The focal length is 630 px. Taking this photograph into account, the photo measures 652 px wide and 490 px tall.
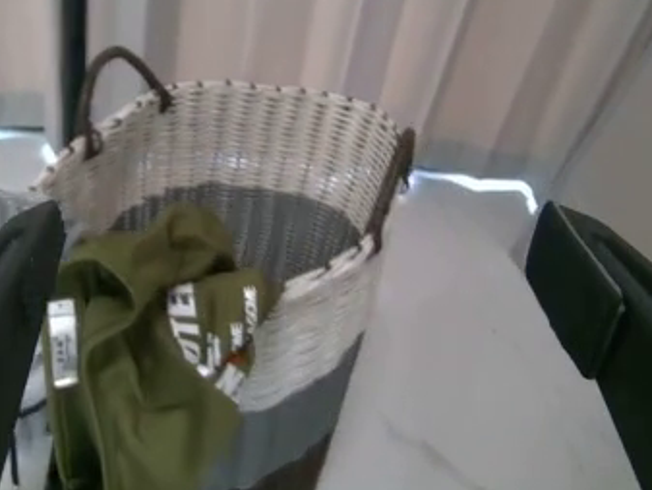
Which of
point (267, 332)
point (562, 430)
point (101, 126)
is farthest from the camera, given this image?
point (562, 430)

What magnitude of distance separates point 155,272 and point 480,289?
0.99 meters

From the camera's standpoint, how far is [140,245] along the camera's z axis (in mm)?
371

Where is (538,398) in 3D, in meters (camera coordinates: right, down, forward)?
(0.348, 0.253, 1.091)

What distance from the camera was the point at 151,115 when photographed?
68.4cm

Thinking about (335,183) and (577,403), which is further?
(577,403)

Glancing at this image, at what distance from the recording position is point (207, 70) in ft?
4.29

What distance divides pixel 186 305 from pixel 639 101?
1068 millimetres

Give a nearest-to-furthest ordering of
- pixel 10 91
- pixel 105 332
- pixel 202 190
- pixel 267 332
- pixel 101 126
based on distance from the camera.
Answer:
pixel 105 332
pixel 267 332
pixel 101 126
pixel 202 190
pixel 10 91

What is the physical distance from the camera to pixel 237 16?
1247mm

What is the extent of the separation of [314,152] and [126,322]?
494 mm

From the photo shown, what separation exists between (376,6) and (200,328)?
40.06 inches

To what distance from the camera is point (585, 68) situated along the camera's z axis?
4.808 ft

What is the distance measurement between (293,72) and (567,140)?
2.232 ft

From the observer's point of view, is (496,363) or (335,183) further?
(496,363)

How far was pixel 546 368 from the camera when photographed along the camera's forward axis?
115.4 cm

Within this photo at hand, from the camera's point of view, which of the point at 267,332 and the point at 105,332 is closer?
the point at 105,332

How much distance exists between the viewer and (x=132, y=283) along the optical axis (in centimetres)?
35.8

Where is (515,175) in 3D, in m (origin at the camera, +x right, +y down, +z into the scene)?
(0.463, -0.173, 1.623)

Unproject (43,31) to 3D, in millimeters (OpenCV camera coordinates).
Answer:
(-576, -436, 1219)

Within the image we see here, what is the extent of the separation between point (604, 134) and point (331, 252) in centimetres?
69.8

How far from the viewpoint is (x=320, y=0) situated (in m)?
1.27

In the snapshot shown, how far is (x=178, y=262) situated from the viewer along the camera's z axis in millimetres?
407
